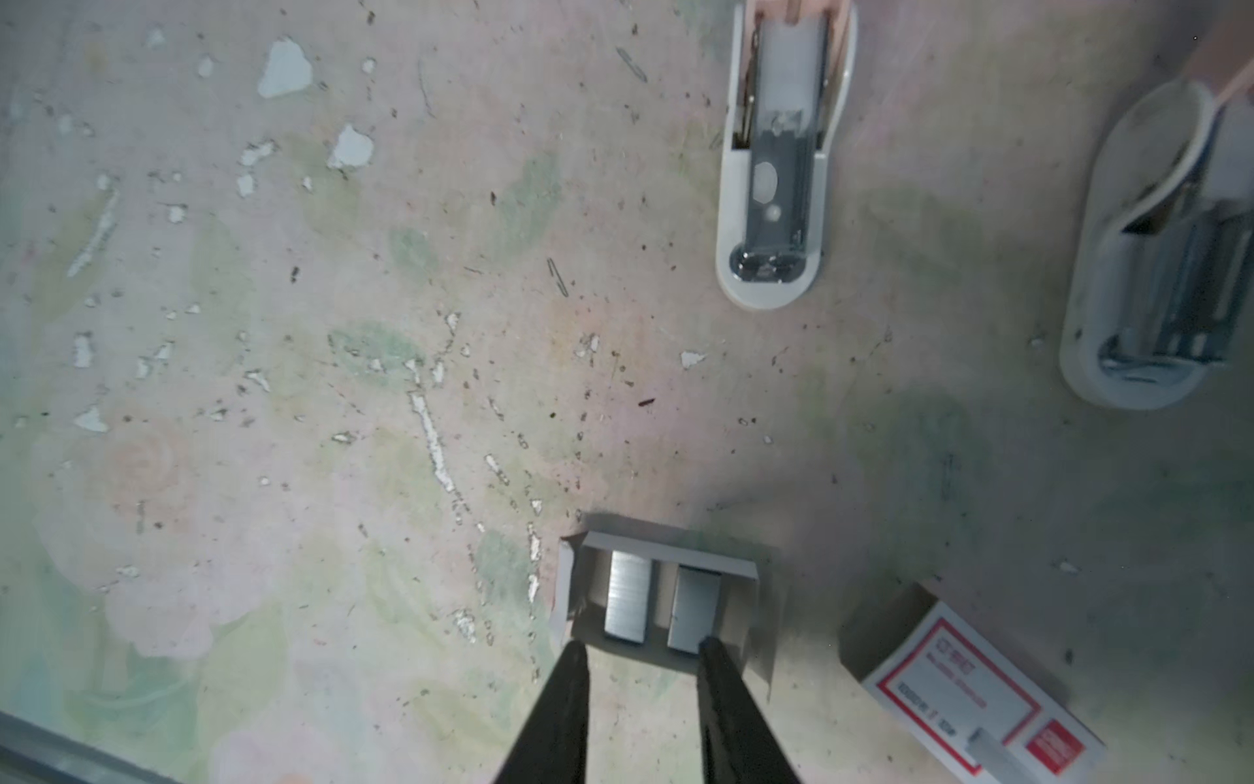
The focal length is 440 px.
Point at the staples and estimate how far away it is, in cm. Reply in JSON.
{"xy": [627, 605], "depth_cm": 13.0}
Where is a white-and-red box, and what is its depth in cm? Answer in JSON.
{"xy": [964, 693], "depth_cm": 11.1}
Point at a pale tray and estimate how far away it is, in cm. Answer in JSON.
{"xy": [665, 554], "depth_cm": 13.0}
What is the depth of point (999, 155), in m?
0.116
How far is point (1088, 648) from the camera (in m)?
0.118
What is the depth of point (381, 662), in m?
0.152
